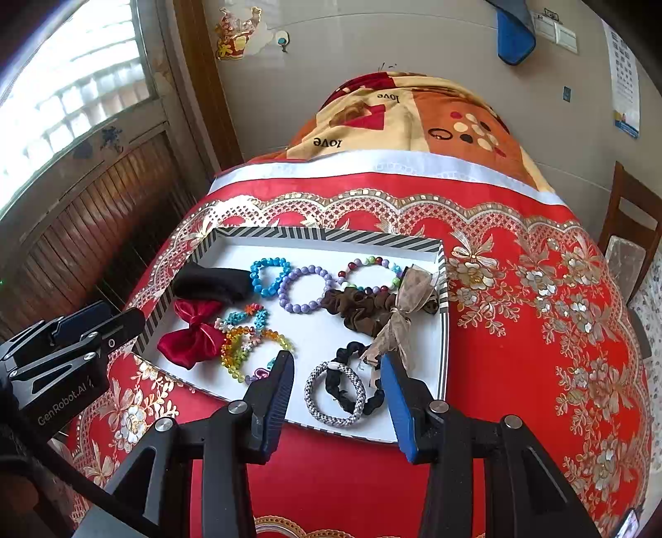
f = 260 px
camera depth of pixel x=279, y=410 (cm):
8.8
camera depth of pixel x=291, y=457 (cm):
18.4
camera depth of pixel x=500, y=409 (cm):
18.3
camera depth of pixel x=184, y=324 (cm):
28.7
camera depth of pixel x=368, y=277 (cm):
30.0
